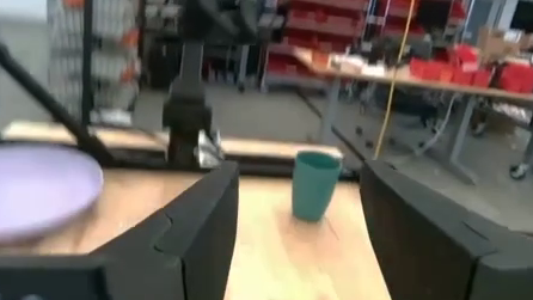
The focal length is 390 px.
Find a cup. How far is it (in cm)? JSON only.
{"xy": [313, 185], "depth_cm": 61.3}
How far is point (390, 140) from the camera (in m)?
3.636
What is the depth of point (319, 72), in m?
2.589
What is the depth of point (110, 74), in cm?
278.1
